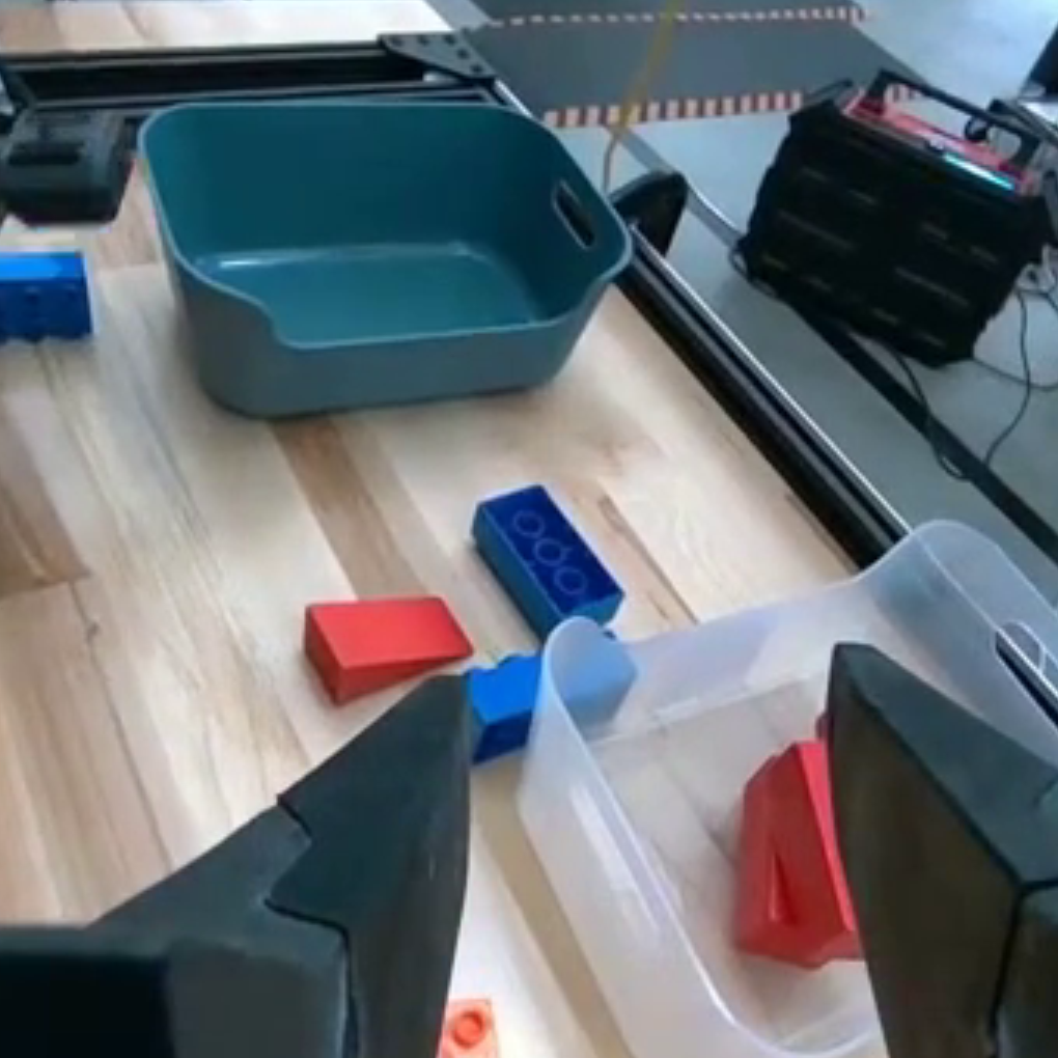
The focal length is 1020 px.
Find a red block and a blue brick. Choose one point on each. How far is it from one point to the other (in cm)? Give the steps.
Red block: pixel (378, 639), depth ≈ 37.2 cm
Blue brick: pixel (543, 561), depth ≈ 40.7 cm
Difference in the image plane ≈ 6.8 cm
Depth difference = 40.7 - 37.2 = 3.5 cm
Total distance = √(difference in the image plane² + depth difference²) = √(6.8² + 3.5²) = 7.6 cm
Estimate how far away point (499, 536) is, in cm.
41.3
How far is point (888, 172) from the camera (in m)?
1.952
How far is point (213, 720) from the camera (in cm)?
35.7
